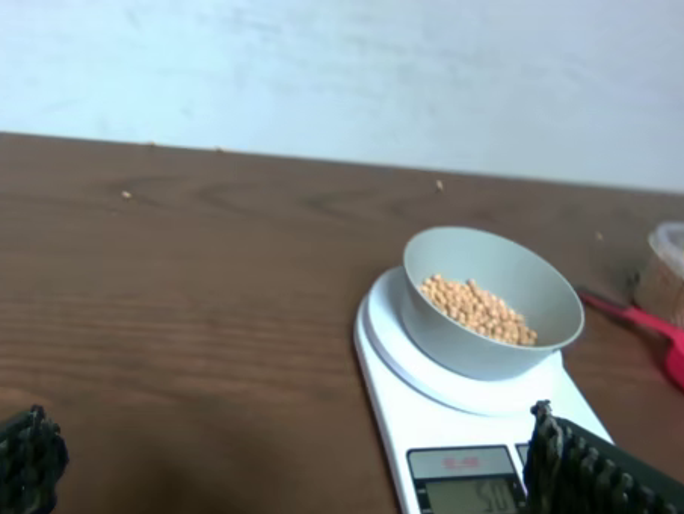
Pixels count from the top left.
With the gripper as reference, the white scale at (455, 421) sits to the right.
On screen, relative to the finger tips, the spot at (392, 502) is lower.
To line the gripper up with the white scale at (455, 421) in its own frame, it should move 97 millimetres right and 144 millimetres down.
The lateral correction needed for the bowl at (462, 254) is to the right.
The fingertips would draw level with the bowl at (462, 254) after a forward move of 268 millimetres.
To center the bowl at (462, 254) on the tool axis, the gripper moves 123 millimetres right and 78 millimetres down.
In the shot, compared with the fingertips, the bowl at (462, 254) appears higher.
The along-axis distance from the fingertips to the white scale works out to 162 millimetres.
